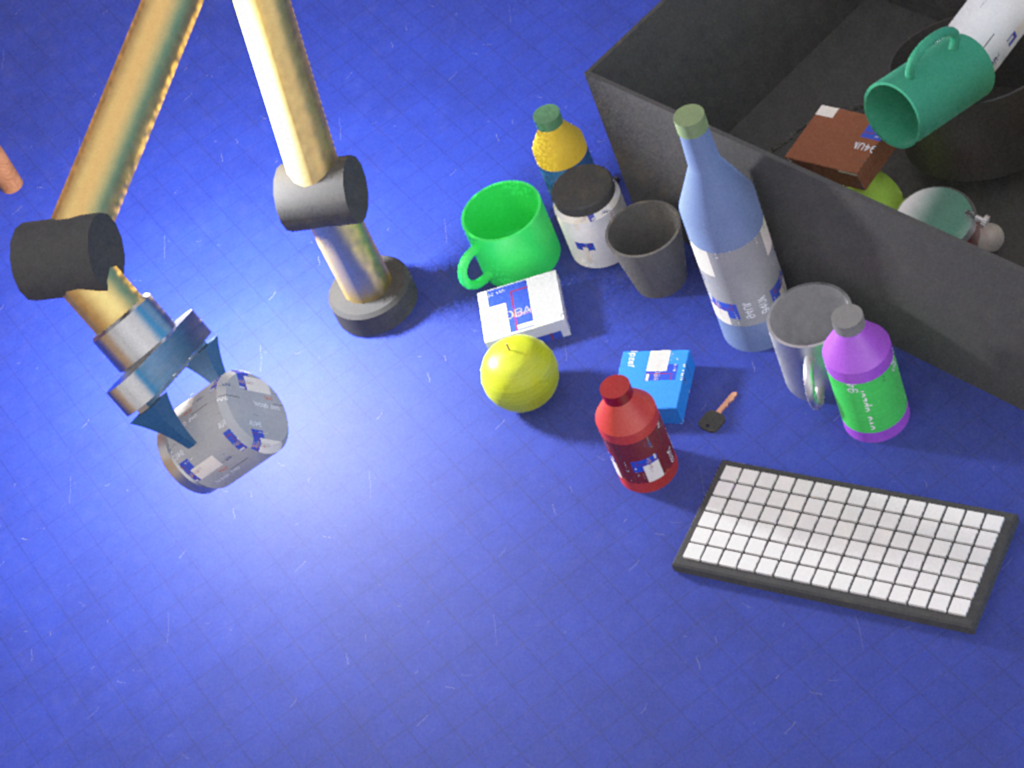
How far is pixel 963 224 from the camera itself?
7.923 ft

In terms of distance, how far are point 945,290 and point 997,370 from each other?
0.330 feet

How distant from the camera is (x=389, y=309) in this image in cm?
262.5

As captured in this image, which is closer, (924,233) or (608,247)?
(924,233)

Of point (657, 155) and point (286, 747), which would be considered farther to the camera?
point (657, 155)

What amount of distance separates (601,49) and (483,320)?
1.453ft

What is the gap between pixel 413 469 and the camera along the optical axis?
8.223 feet

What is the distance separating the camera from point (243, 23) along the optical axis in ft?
8.004

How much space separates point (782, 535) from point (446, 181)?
0.698m

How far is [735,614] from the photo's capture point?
2268 mm

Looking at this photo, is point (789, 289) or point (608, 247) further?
point (608, 247)

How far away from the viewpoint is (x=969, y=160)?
246.2 centimetres

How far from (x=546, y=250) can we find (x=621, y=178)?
0.469 ft

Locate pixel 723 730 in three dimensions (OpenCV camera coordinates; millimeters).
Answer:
(191, 313, 2190)

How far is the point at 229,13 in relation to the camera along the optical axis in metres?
3.108

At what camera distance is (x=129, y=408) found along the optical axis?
2163mm

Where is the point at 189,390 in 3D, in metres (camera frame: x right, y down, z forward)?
(-0.357, 0.007, 2.681)
